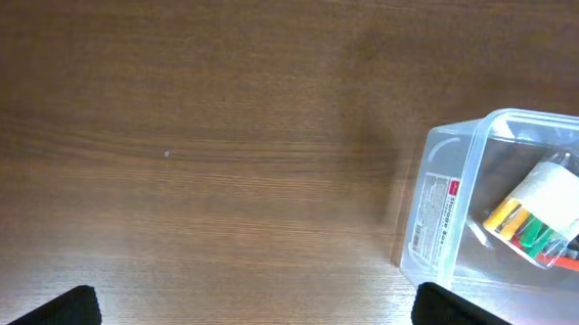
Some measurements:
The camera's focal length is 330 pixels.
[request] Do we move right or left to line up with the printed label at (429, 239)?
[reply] Relative to my fingers, the printed label at (429, 239) is on my right.
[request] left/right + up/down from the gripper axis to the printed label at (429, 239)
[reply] The sideways and vertical offset from the gripper's axis to the printed label at (429, 239) is 15.5 centimeters right and 10.5 centimeters down.
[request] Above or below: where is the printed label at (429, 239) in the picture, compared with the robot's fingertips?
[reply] In the picture, the printed label at (429, 239) is above the robot's fingertips.
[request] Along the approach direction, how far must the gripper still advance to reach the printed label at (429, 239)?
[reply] The remaining forward travel before the fingers are even with the printed label at (429, 239) is 17.8 centimeters.
